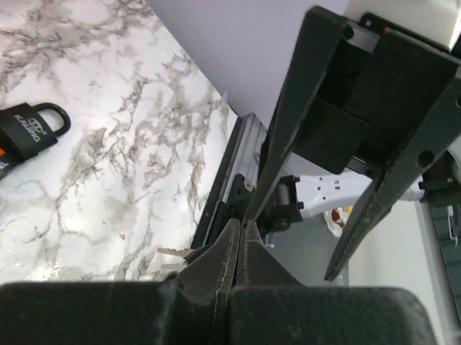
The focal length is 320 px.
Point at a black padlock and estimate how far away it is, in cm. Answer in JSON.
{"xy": [21, 133], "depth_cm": 32.6}
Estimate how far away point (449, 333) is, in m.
1.976
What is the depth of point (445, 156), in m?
0.479
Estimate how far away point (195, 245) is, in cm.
52.3
